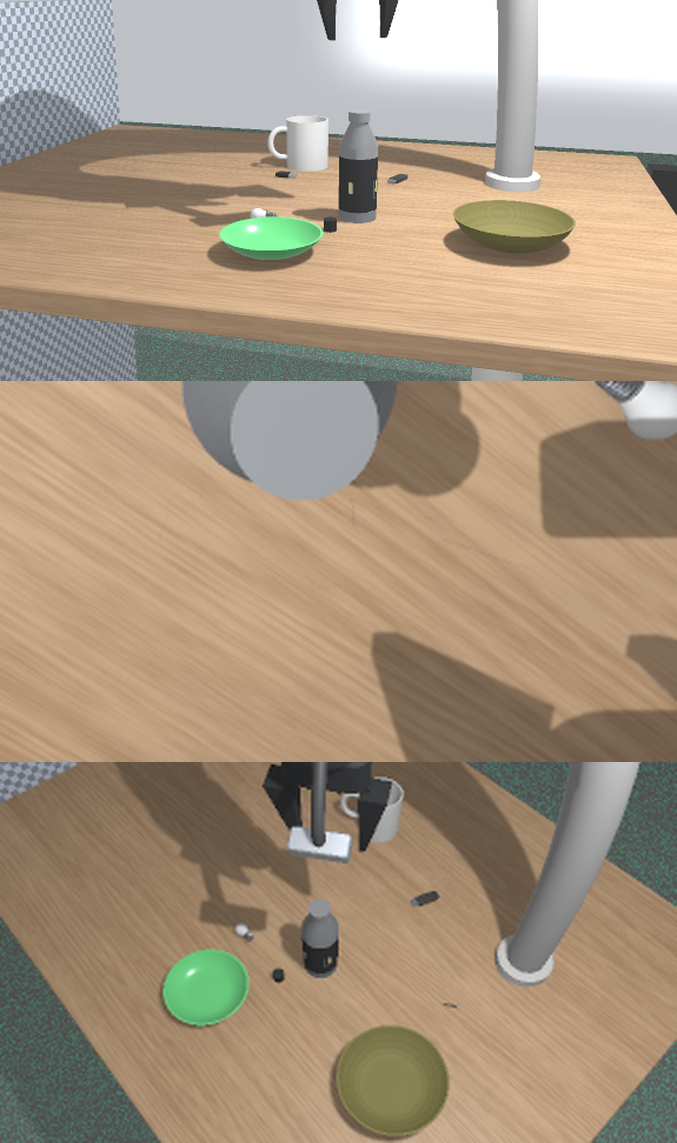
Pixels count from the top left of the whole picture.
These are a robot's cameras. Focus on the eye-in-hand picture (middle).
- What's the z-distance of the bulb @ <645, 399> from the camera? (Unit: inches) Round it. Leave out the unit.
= 13
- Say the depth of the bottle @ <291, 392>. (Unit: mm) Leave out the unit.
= 174
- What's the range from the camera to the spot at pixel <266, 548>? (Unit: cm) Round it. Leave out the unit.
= 35
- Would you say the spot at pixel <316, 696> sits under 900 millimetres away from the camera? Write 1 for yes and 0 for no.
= 1
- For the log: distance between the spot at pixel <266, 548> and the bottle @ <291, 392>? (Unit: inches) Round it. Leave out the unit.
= 7
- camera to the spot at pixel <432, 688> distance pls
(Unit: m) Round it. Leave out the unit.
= 0.39
